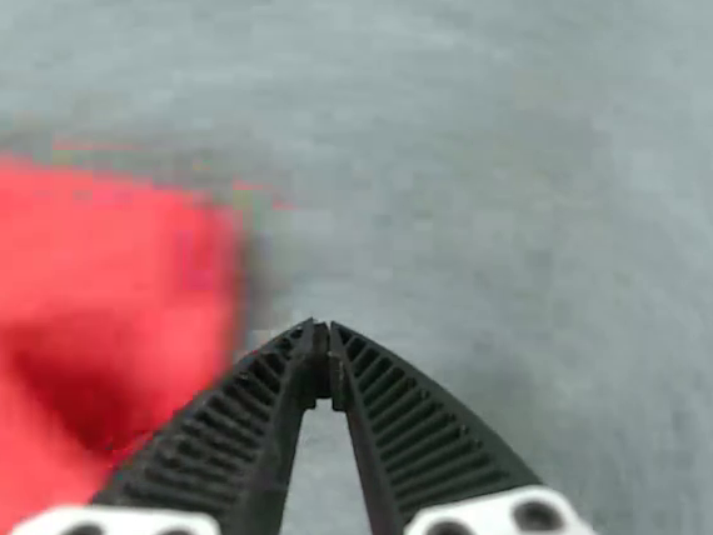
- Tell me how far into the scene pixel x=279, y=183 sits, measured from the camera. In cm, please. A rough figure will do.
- About 19 centimetres
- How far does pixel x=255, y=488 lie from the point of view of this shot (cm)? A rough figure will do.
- About 9 centimetres
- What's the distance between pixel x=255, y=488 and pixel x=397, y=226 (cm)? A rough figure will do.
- About 12 centimetres
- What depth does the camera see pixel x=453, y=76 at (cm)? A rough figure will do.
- About 20 centimetres
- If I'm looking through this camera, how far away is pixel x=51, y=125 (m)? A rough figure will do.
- About 0.18 metres
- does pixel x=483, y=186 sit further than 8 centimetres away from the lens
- Yep
